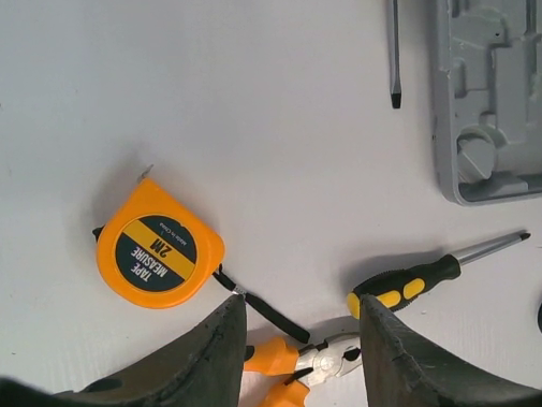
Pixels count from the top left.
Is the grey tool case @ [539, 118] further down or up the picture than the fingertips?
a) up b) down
a

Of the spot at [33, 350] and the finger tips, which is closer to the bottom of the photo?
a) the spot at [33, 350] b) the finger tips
a

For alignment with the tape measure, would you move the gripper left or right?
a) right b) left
b

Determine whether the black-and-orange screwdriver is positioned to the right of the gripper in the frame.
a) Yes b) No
a

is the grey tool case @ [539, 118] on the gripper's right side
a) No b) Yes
b

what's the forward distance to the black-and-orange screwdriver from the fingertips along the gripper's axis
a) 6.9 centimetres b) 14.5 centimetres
a

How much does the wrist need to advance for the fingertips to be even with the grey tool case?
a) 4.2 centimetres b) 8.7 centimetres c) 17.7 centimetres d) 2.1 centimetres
c

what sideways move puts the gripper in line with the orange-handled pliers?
Right: 0.5 centimetres.

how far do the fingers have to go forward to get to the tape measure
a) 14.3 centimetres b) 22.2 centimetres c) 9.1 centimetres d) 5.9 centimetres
d

